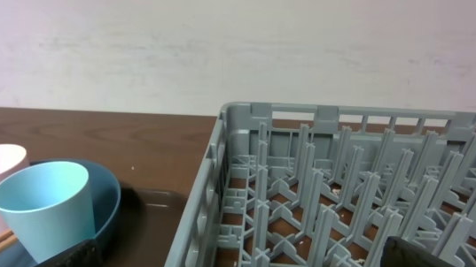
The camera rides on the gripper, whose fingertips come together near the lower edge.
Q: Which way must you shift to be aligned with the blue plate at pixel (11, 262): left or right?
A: Left
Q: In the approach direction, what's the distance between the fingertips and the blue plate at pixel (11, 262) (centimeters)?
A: Around 14.1 centimeters
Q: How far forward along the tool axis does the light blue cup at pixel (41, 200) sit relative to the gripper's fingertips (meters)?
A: Around 0.168 meters
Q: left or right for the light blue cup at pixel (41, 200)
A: Left
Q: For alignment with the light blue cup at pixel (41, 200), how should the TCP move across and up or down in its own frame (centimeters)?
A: 19.4 centimeters left / 8.5 centimeters down
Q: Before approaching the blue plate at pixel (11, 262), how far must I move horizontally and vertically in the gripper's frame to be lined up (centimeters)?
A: 22.2 centimeters left / 14.1 centimeters down
